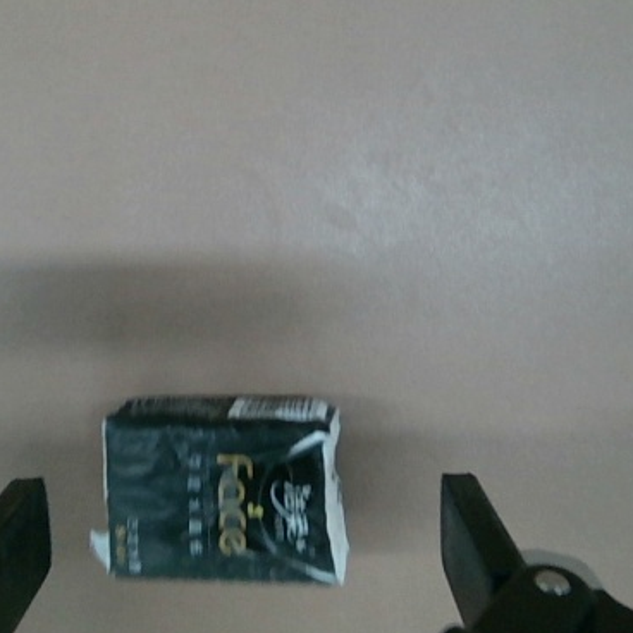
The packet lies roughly 4.2 centimeters from the fingertips.
